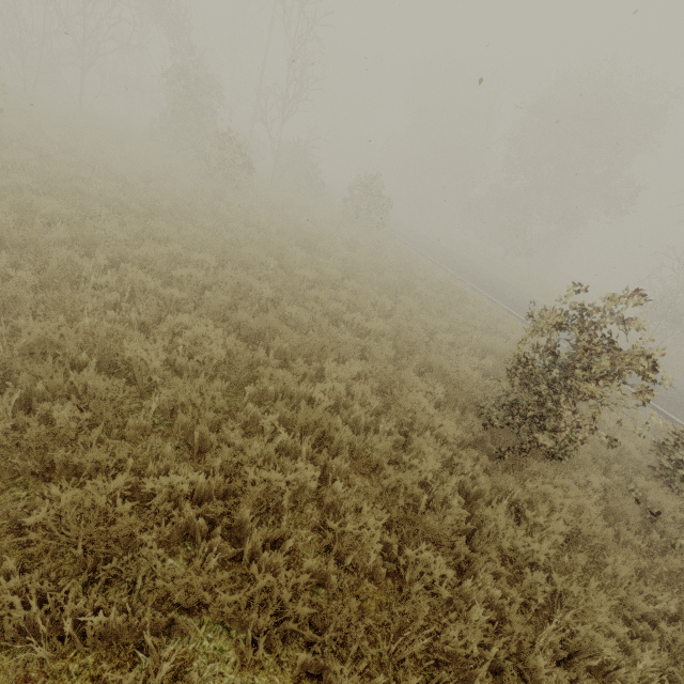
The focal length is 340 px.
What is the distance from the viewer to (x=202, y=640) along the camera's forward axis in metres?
2.69

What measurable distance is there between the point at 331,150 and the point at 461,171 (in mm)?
31840

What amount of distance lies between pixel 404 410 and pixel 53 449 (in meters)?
4.40

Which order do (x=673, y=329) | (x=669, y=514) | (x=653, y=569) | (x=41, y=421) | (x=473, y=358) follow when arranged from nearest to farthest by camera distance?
(x=41, y=421)
(x=653, y=569)
(x=669, y=514)
(x=473, y=358)
(x=673, y=329)

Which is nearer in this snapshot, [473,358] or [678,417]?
[473,358]

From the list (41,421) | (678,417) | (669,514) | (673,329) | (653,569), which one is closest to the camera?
(41,421)

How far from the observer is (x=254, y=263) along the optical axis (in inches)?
342

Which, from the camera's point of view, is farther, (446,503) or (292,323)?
(292,323)

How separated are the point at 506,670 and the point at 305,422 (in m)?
3.11

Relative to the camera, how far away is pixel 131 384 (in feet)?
15.2

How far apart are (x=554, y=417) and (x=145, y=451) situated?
5995 millimetres

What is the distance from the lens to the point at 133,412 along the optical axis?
4266mm

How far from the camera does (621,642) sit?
382 cm

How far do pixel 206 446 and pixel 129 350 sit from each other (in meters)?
1.61

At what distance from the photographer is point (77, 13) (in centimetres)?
1753

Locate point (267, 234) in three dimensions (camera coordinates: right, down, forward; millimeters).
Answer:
(-2445, -3536, 11258)

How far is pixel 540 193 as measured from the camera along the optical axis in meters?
28.9

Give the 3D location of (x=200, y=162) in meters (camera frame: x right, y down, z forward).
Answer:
(-7.54, -9.53, 18.20)

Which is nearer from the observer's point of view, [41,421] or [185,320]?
[41,421]

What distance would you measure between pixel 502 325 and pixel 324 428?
9279 millimetres

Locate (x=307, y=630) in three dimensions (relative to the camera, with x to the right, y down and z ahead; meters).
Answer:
(-0.29, 2.39, 2.84)

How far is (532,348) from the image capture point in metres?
5.33

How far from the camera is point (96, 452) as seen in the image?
3160 millimetres
